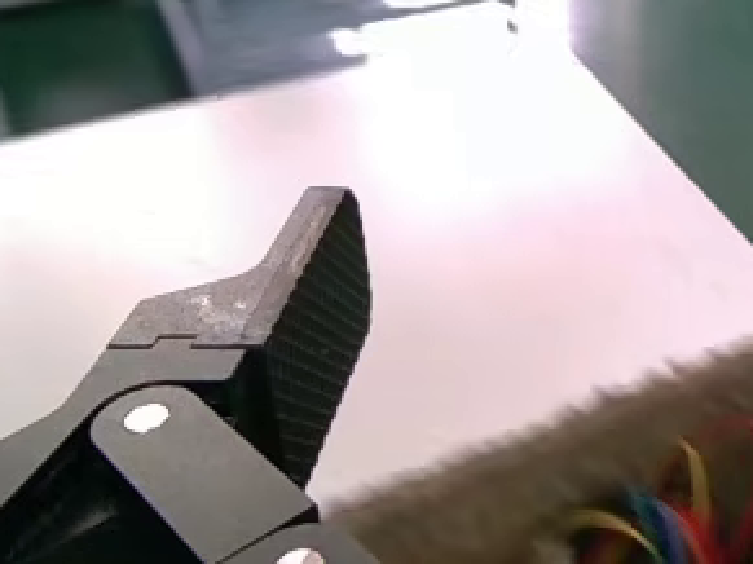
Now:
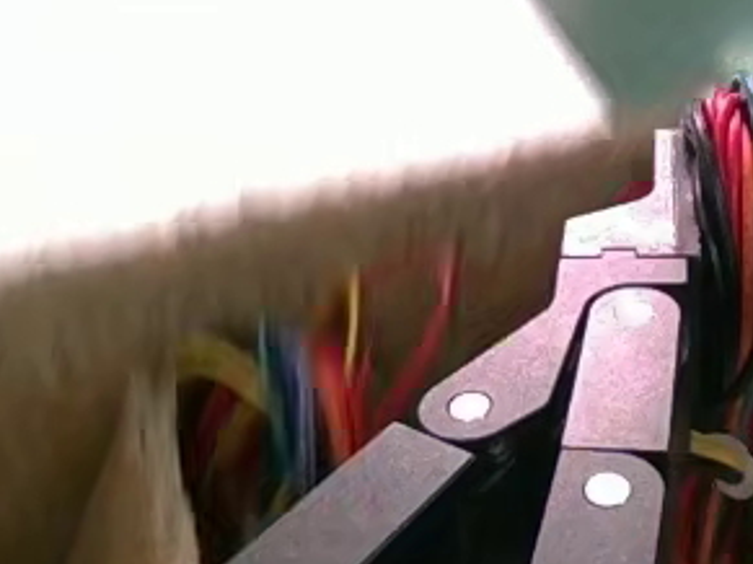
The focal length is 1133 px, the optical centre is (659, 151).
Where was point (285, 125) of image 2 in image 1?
[491, 295]
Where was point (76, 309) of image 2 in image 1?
[497, 484]
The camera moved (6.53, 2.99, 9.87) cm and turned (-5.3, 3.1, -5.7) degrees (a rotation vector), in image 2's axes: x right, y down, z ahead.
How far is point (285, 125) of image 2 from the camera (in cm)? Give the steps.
Match in image 1: (491, 295)
Lens distortion: small
With the camera's turn undone = (491, 295) rotated by (5.3, -3.1, 5.7) degrees = (421, 170)
Shift in x = 421 - 285 = 136 px
Pixels from centre = 421 - 659 = -238 px
Depth = (focal length × move right - pixels from centre × move ahead) / shift = (1133 × 6.53 - (-238) × 9.87) / 136 = (7398.49 - (-2349.06)) / 136 = 9747.55 / 136 = 71.7 cm
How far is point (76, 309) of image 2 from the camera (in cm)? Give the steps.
Match in image 1: (497, 484)
Lens distortion: small
With the camera's turn undone = (497, 484) rotated by (5.3, -3.1, 5.7) degrees = (411, 355)
Shift in x = 411 - 76 = 335 px
Pixels from centre = 411 - 659 = -248 px
Depth = (focal length × move right - pixels from centre × move ahead) / shift = (1133 × 6.53 - (-248) × 9.87) / 335 = (7398.49 - (-2447.76)) / 335 = 9846.25 / 335 = 29.4 cm
